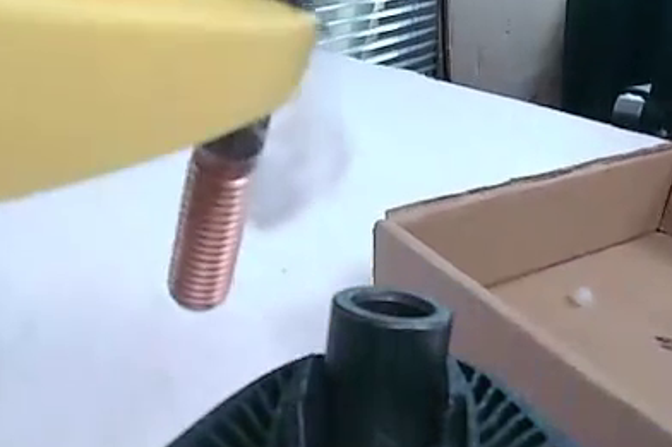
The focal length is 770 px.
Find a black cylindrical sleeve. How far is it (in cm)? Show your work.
Location: (388, 429)
Endpoints: (323, 410), (439, 423)
Apparent size = √((439 − 323)² + (423 − 410)²) = 117 px
True size ≈ 1.8 cm
Depth = focal length × true size / apparent size = 770 × 1.8 / 117 = 11.8 cm
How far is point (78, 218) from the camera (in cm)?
34.2
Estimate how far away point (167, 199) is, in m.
0.363
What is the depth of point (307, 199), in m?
0.369
